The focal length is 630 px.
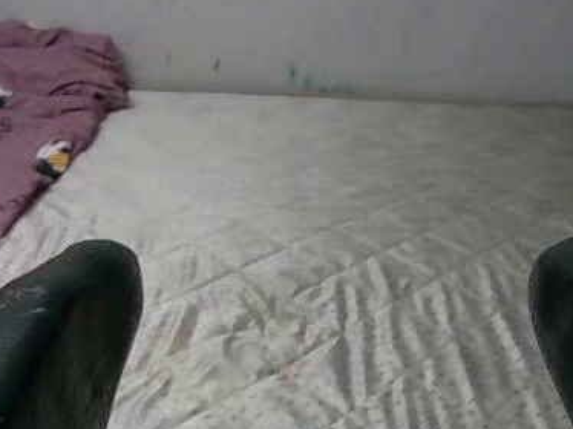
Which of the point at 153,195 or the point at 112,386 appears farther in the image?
the point at 153,195

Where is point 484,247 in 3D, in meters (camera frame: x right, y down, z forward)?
(0.286, 0.048, 0.894)

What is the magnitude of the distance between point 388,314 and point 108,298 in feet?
2.240

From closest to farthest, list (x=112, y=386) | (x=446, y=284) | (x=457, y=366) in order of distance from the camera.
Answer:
1. (x=112, y=386)
2. (x=457, y=366)
3. (x=446, y=284)

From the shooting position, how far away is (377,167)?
1125mm

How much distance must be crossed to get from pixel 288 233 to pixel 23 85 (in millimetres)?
716

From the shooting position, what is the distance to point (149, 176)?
41.95 inches

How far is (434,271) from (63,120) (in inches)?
30.33

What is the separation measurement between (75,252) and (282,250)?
0.781 meters

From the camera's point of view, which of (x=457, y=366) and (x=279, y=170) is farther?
(x=279, y=170)

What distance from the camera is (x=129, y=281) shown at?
0.100m

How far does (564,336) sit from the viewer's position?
0.090 metres

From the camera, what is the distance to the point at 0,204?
0.937 metres

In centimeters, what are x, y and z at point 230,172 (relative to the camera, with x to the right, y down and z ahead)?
(-9.7, -7.3, 109.3)

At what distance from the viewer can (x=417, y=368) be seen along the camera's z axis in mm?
662

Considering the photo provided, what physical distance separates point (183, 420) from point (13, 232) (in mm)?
456

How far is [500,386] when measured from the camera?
2.103 ft

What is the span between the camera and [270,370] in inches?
25.95

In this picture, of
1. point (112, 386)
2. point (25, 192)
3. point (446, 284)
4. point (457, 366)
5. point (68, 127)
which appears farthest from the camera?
point (68, 127)

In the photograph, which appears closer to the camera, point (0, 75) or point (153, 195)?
point (153, 195)

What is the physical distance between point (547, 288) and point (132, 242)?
2.699 feet

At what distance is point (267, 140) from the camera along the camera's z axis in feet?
4.032

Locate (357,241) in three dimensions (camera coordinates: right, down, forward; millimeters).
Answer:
(103, 39, 897)
